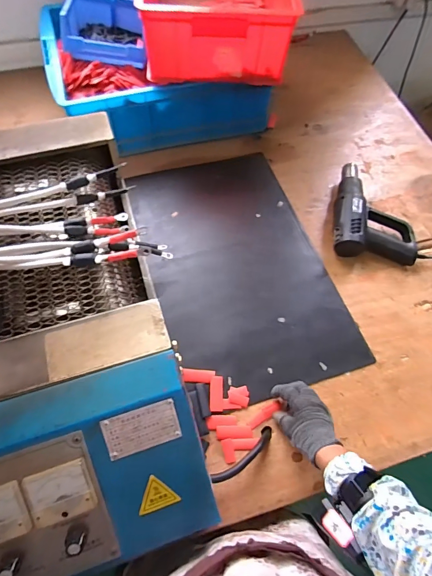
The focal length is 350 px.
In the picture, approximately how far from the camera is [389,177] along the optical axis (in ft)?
2.84

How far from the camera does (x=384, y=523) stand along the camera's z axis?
381 mm

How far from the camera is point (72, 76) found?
0.75m

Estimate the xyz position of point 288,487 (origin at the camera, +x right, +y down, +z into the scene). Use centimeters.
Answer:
(11.9, 32.5, 56.9)

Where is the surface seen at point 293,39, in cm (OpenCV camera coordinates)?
(24.8, -79.0, 110.9)

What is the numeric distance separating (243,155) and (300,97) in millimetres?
273

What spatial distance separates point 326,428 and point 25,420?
40.7cm

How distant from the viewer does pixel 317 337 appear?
680 millimetres

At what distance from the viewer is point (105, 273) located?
0.50 metres

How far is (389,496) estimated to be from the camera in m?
0.40

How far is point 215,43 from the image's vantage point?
671 millimetres

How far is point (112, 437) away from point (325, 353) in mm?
427

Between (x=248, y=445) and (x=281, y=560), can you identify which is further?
(x=248, y=445)

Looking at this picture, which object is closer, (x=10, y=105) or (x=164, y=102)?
(x=164, y=102)

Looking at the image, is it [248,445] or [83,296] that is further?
[248,445]

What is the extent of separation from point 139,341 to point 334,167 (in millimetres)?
704

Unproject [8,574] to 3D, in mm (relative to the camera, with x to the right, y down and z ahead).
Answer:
(-215, 297, 361)

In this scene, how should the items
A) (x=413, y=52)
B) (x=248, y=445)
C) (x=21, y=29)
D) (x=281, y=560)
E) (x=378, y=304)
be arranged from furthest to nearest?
(x=413, y=52)
(x=21, y=29)
(x=378, y=304)
(x=248, y=445)
(x=281, y=560)

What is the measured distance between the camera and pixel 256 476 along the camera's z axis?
57.2 cm

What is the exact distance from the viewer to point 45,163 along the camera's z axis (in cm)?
57.2

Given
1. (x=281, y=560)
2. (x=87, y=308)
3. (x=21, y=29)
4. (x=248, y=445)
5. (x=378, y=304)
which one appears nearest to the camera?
(x=281, y=560)

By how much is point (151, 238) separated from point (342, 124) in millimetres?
621

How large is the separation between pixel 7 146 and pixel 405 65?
4.117 feet
